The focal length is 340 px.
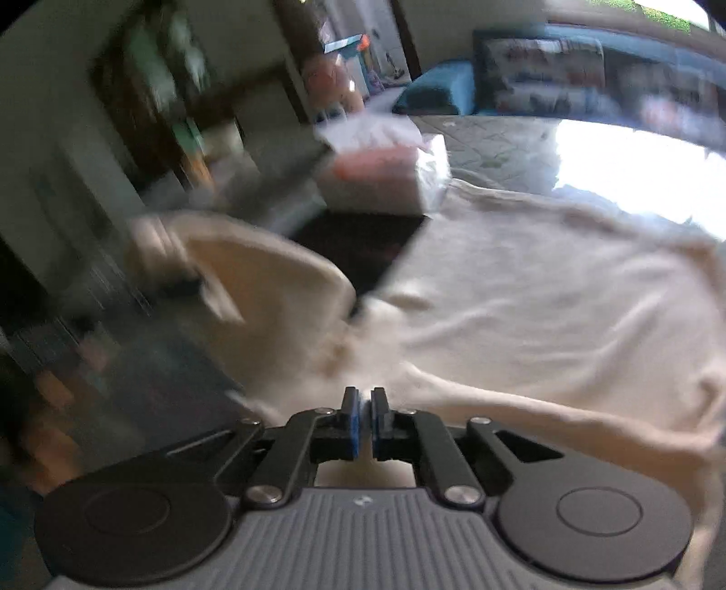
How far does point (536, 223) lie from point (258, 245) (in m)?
0.224

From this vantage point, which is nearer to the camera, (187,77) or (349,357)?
(349,357)

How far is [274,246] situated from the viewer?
183 mm

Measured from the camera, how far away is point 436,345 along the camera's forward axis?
0.213 metres

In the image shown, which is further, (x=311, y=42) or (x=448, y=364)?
(x=311, y=42)

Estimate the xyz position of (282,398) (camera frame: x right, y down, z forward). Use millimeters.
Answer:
(-50, 52, 200)

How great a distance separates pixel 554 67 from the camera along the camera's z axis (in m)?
1.039

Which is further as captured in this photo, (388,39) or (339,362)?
(388,39)

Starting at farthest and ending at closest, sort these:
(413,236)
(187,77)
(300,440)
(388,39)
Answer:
(388,39)
(187,77)
(413,236)
(300,440)

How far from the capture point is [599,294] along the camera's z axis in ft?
0.633

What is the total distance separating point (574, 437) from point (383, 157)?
27.8 centimetres

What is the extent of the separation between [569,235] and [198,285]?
27.0 cm

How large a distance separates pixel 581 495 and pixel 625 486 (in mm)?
12

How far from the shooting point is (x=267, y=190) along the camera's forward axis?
18.23 inches

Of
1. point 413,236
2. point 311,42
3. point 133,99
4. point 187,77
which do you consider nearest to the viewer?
point 413,236

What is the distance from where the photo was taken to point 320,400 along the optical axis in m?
0.198

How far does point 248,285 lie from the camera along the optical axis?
183 mm

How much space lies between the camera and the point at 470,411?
0.481 ft

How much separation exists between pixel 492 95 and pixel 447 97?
440 mm

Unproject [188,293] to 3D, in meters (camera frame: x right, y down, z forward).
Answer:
(-0.094, -0.011, 0.163)

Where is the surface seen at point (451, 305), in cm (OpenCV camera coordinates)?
(6.2, -0.7, 23.2)

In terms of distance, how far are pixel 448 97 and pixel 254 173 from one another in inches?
33.49

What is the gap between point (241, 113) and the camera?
6.938ft
